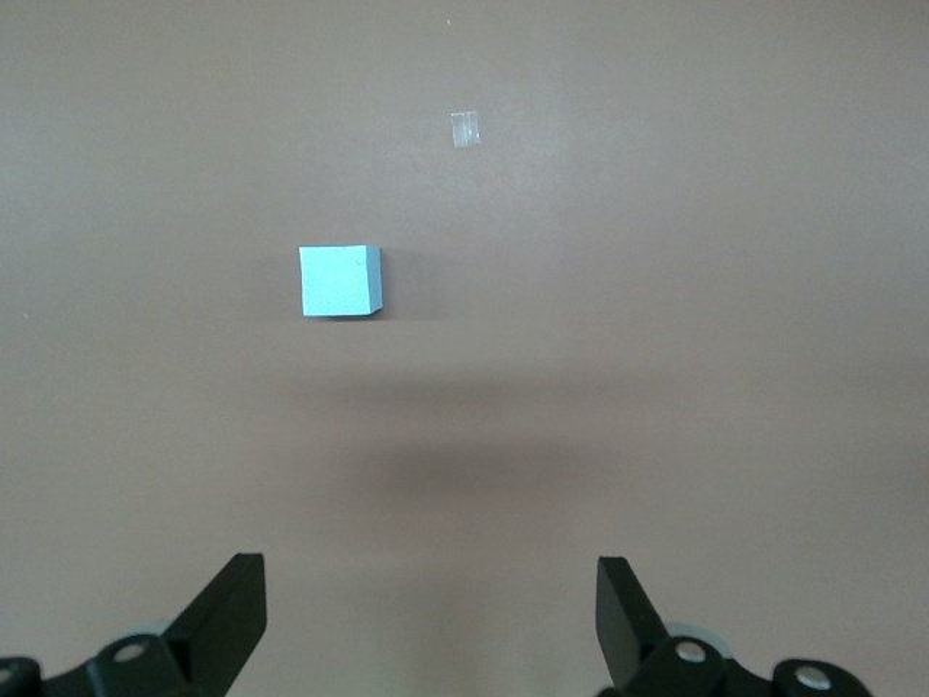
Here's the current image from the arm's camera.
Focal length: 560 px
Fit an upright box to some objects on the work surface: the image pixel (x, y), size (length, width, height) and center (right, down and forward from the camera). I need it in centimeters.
light blue cube: [340, 280], [6.8, 5.8, 5.4], [-10.6, -6.3, 51.7] cm

